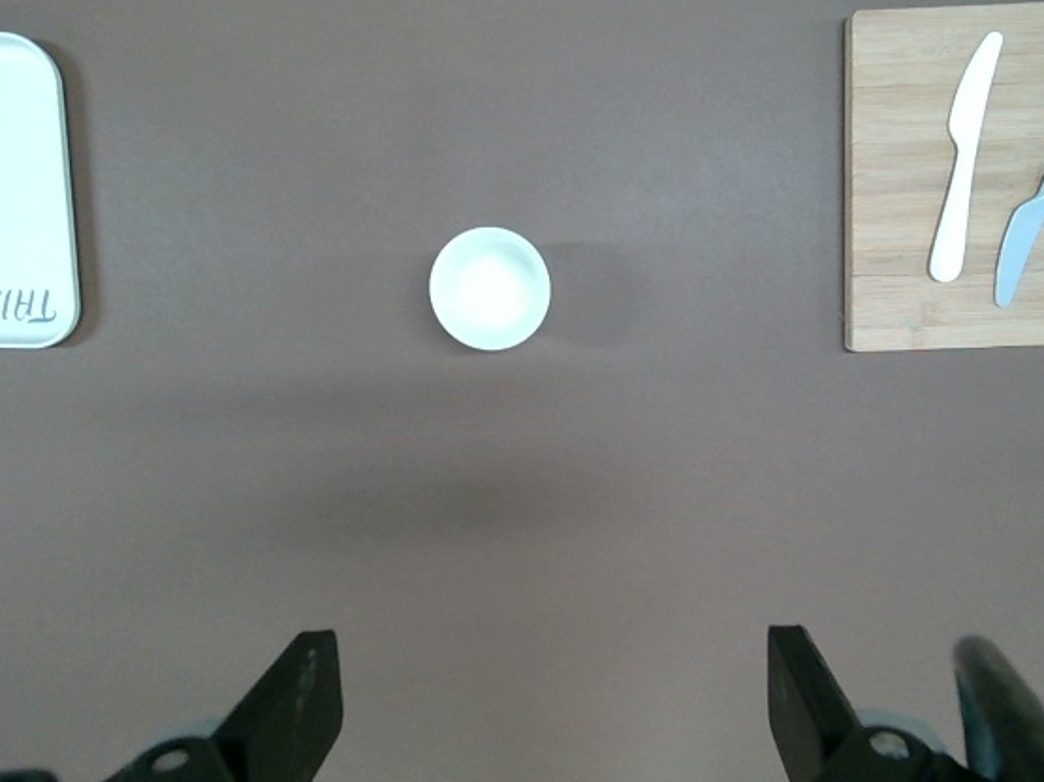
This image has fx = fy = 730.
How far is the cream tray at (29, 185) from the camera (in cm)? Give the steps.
Real span ≈ 21.4 cm
Edges: (38, 46), (38, 348)
Span in the image = 348 - 46 = 302 px
Depth = focal length * real span / span in the image = 730 * 21.4 / 302 = 51.7 cm
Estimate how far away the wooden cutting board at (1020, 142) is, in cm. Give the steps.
Real span ≈ 23.7 cm
Edges: (1020, 4), (1020, 344)
Span in the image = 344 - 4 = 340 px
Depth = focal length * real span / span in the image = 730 * 23.7 / 340 = 50.9 cm
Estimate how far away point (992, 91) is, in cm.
50.4
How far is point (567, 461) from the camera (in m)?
0.554
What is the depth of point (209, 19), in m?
0.510
